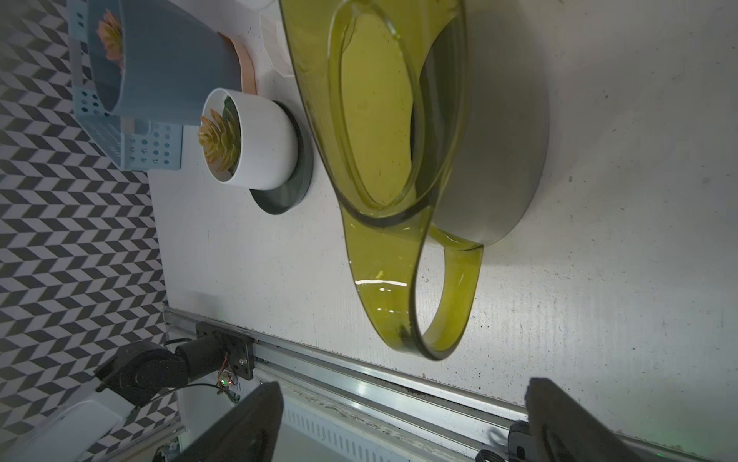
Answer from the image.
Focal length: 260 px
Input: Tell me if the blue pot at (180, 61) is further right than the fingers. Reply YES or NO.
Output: NO
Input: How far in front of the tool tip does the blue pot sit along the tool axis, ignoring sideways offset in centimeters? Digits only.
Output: 26.4
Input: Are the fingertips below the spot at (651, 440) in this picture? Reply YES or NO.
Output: NO
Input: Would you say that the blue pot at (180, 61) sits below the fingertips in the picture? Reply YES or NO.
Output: NO
